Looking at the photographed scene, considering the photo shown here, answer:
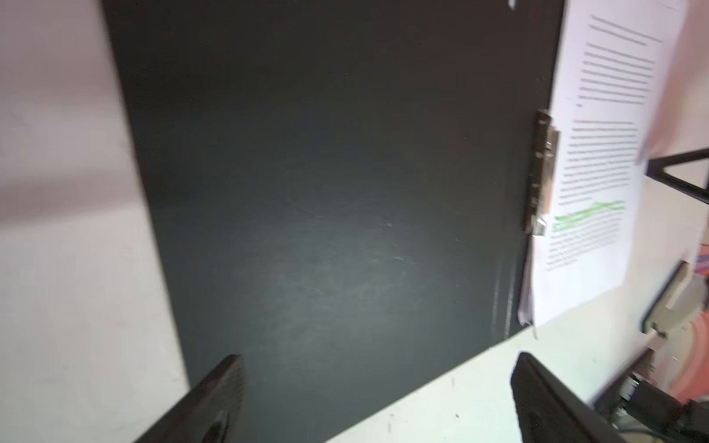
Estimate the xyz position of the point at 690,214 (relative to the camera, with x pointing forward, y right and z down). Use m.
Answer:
(0.470, 0.581, -0.011)

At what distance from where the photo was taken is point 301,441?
203 mm

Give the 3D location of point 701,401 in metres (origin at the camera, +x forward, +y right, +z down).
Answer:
(0.419, 0.520, 0.252)

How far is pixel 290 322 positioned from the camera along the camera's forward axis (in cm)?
17.5

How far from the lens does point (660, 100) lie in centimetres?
31.7

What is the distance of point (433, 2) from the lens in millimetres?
161

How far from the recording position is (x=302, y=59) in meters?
0.140

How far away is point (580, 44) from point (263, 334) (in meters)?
0.315

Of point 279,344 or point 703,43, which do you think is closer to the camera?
point 279,344

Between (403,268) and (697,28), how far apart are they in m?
0.465

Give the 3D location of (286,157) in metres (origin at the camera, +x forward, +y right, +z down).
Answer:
(0.149, -0.033, -0.030)

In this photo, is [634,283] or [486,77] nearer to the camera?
[486,77]

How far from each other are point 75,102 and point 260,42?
7.1cm

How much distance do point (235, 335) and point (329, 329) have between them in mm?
55

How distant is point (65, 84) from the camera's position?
11.0cm

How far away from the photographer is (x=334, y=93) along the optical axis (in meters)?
0.151

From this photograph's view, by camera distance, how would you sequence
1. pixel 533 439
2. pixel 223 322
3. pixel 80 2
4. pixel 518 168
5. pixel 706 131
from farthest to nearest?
pixel 706 131
pixel 518 168
pixel 223 322
pixel 80 2
pixel 533 439

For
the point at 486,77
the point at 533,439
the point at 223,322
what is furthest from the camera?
the point at 486,77

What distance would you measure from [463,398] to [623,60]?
0.342 m

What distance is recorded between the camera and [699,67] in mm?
345

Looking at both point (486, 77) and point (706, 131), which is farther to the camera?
point (706, 131)

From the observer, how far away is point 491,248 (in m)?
0.242
